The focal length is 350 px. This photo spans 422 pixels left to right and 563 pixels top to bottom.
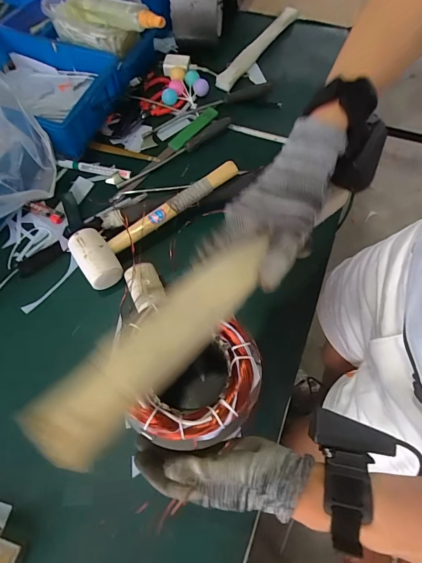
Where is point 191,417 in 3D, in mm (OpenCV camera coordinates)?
(-18, 123, 315)

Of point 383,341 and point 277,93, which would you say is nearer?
point 383,341

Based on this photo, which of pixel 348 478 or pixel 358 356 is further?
pixel 358 356

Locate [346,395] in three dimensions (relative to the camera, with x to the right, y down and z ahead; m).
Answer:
(0.202, 0.170, 0.517)

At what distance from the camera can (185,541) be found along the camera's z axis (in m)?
0.433

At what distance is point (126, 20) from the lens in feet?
1.912

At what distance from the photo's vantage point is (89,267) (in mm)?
509

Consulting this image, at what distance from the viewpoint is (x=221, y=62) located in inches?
29.55

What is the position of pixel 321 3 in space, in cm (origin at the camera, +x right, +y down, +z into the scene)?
(28.6, -71.7, 89.7)

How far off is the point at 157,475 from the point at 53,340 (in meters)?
0.283

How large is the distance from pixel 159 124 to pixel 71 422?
595 millimetres

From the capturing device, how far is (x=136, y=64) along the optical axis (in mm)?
689

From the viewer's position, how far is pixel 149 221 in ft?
1.802

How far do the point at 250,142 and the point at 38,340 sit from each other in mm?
501

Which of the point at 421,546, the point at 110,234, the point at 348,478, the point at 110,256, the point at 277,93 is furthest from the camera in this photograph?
the point at 277,93

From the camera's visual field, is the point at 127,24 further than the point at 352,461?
Yes

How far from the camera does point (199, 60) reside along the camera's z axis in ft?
2.381

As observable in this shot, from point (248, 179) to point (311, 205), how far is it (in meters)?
0.319

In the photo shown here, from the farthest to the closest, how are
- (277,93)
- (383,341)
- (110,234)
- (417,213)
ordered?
(417,213), (277,93), (110,234), (383,341)

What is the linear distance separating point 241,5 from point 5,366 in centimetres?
90.6

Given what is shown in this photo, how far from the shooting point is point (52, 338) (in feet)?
1.717

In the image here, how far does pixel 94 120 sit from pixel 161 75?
0.617 ft

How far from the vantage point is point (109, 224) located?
565 millimetres
